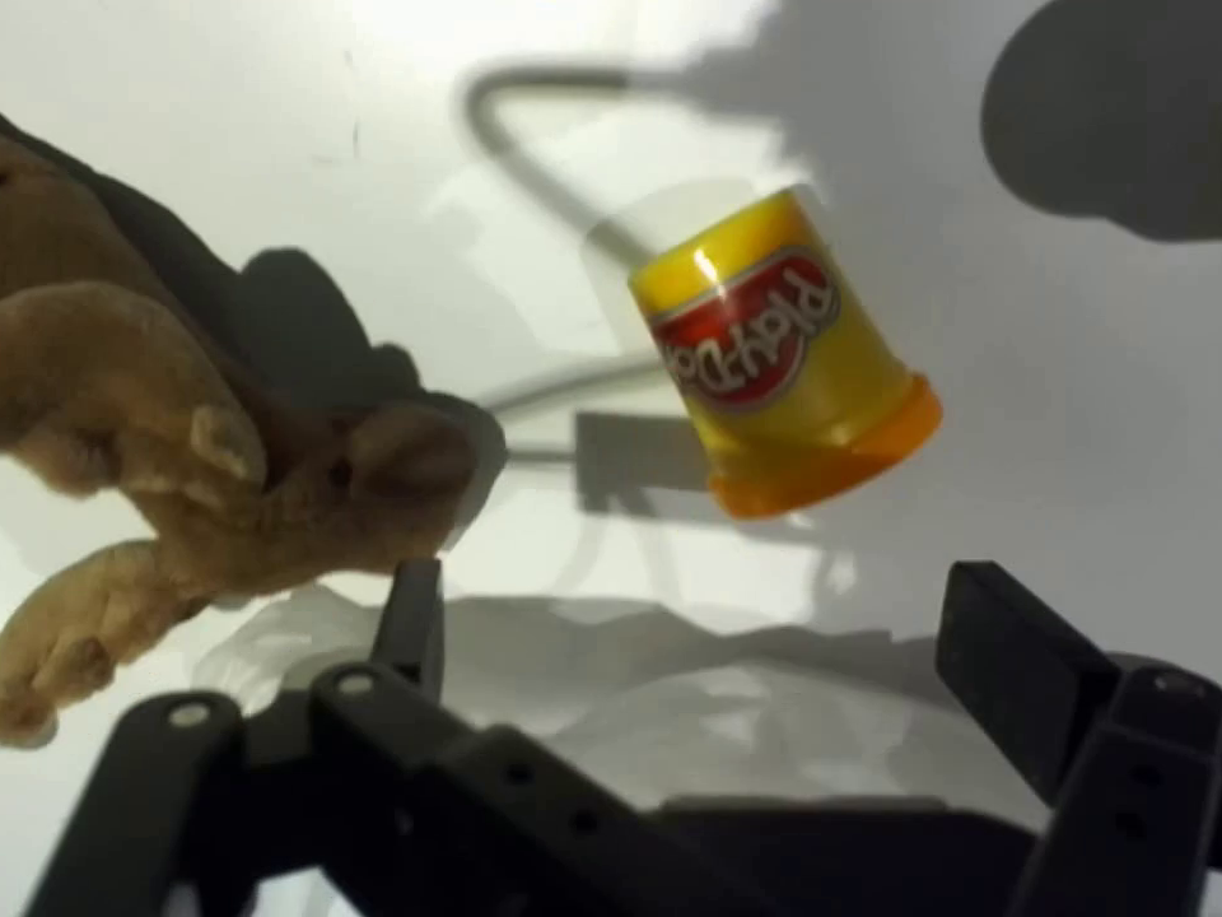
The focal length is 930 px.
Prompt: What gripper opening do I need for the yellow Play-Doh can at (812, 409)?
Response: ~3.9 centimeters

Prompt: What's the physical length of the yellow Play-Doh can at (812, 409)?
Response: ~5.8 centimeters

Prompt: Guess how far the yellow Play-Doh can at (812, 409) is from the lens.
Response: ~18.0 centimeters

